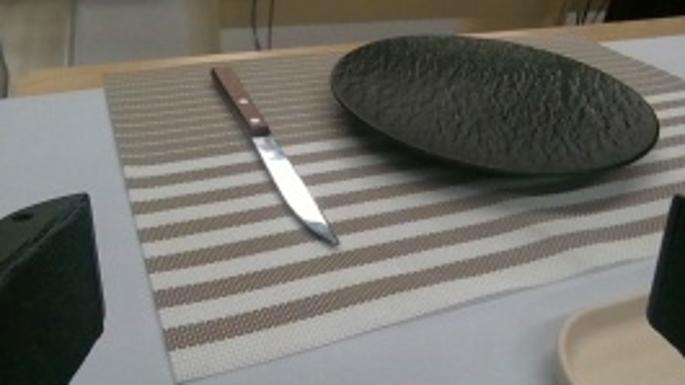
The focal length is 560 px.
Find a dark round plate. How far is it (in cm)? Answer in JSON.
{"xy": [500, 107], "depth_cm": 38.5}
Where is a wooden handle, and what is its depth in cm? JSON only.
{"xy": [228, 86], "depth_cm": 38.5}
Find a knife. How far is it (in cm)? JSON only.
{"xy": [301, 202], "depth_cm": 28.8}
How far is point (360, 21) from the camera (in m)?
1.697
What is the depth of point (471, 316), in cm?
23.4
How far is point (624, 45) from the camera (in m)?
0.540
